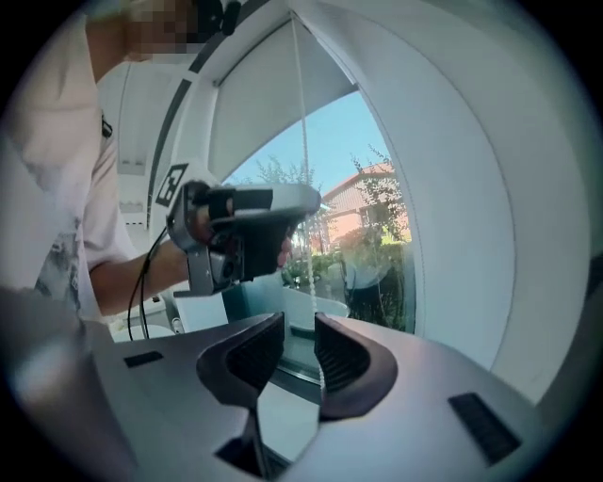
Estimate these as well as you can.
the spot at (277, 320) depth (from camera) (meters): 0.09
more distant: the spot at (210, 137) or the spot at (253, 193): spot at (210, 137)
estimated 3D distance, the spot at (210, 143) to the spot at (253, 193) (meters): 0.84
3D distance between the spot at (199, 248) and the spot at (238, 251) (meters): 0.04
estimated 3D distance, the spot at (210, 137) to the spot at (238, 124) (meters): 0.32
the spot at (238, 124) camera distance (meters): 0.46
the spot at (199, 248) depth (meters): 0.13
